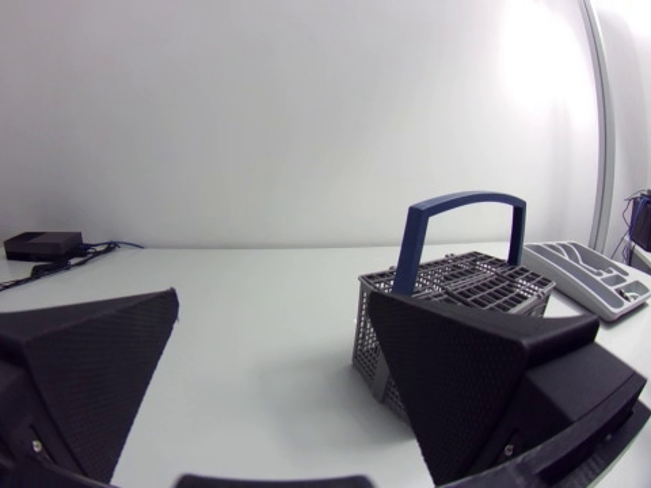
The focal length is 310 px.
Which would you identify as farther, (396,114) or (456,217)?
(456,217)

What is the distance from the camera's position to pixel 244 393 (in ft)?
0.98

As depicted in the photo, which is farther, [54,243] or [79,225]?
[79,225]

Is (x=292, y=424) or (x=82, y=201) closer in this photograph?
(x=292, y=424)

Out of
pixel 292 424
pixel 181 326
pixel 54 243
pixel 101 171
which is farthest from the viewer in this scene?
pixel 101 171

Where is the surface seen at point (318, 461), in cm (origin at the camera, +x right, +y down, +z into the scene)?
(0.2, 19.2, 22.3)

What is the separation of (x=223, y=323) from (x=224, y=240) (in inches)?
15.23

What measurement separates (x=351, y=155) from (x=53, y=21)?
3.327 feet

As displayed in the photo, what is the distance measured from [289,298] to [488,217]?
74.4 centimetres

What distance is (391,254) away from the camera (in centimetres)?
79.2

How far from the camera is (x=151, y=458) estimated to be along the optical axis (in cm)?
19.0

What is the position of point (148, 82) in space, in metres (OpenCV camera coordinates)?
(-0.438, -0.414, 0.607)

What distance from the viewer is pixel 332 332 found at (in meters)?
0.44

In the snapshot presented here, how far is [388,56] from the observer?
70.9 centimetres

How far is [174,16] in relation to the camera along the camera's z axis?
562 mm

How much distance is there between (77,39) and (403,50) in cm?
93.4

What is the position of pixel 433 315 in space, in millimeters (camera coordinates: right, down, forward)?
(28, 18, 75)

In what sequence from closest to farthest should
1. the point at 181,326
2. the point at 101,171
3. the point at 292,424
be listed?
the point at 292,424
the point at 181,326
the point at 101,171

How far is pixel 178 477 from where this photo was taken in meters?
0.18

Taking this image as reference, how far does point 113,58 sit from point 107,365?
0.88 meters

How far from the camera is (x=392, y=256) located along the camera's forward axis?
0.77 meters

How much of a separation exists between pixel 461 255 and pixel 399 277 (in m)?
0.19

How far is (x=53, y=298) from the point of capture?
40.1 cm
